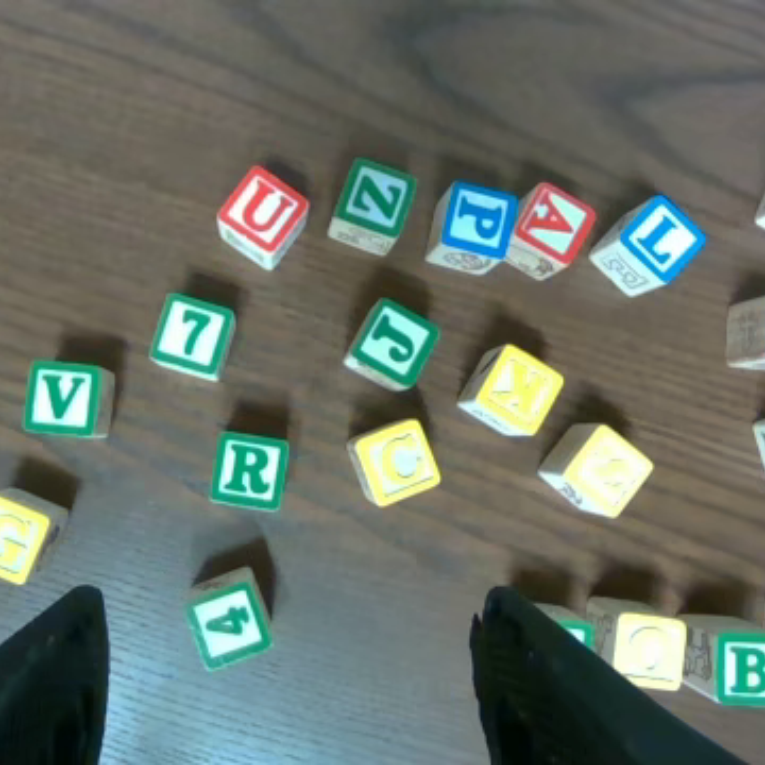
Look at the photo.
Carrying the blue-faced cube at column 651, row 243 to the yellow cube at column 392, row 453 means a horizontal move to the left in the frame.
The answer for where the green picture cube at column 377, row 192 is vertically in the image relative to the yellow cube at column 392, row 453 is up.
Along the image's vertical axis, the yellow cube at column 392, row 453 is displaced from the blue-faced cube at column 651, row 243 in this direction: down.
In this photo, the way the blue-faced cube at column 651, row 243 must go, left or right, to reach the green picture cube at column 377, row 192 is left.
